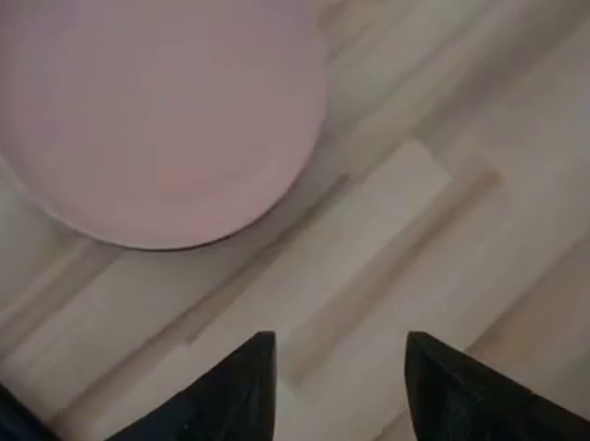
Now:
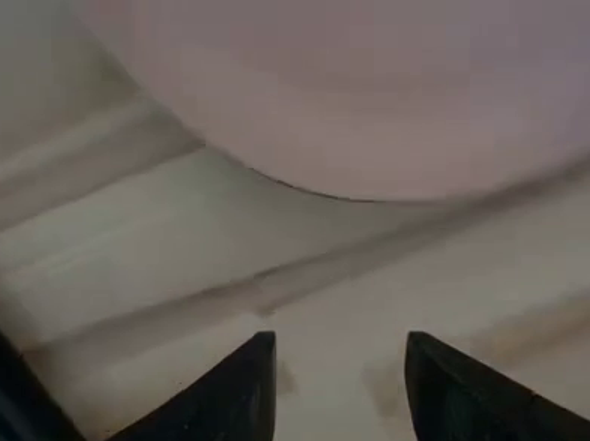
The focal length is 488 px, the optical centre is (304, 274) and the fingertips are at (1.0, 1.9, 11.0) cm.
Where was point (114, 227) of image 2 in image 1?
[84, 319]
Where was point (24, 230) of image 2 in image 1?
[33, 338]
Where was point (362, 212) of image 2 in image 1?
[221, 260]
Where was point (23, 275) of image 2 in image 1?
[37, 369]
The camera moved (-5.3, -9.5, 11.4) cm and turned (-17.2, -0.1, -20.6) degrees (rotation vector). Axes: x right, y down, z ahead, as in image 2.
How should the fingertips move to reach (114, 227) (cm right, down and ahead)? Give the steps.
Same point in image 1: (84, 319)
Lens distortion: small
With the camera's turn undone = (84, 319) rotated by (17.2, 0.1, 20.6) degrees = (101, 89)
Disparity in y = 89 - 227 = -138 px
Pixels from centre = 89 - 274 = -185 px
Depth = (focal length × move down - pixels from centre × move ahead) / disparity = (488 × (-9.5) - (-185) × 11.4) / (-138) = (-4636 - (-2109)) / (-138) = -2527 / (-138) = 18.3 cm
Right of the camera = (x - centre x) × depth / focal length = (114 - 304) × 18.3 / 488 = -7.1 cm
Down from the camera = (y - centre y) × depth / focal length = (227 - 274) × 18.3 / 488 = -1.8 cm
From the fingertips = (right, down, depth) - fingertips = (-7.1, -1.8, 18.3) - (1.0, 1.9, 11.0) = (-8.1, -3.7, 7.3) cm
Between the fingers? no
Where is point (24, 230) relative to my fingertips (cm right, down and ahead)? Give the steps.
Same point in image 1: (33, 338)
Lens distortion: small
With the camera's turn undone = (33, 338) rotated by (17.2, 0.1, 20.6) degrees = (46, 90)
Disparity in y = 90 - 230 = -140 px
Pixels from centre = 90 - 274 = -184 px
Depth = (focal length × move down - pixels from centre × move ahead) / disparity = (488 × (-9.5) - (-184) × 11.4) / (-140) = (-4636 - (-2097.6)) / (-140) = -2538.4 / (-140) = 18.1 cm
Right of the camera = (x - centre x) × depth / focal length = (24 - 304) × 18.1 / 488 = -10.4 cm
Down from the camera = (y - centre y) × depth / focal length = (230 - 274) × 18.1 / 488 = -1.6 cm
From the fingertips = (right, down, depth) - fingertips = (-10.4, -1.6, 18.1) - (1.0, 1.9, 11.0) = (-11.4, -3.5, 7.1) cm
Between the fingers? no
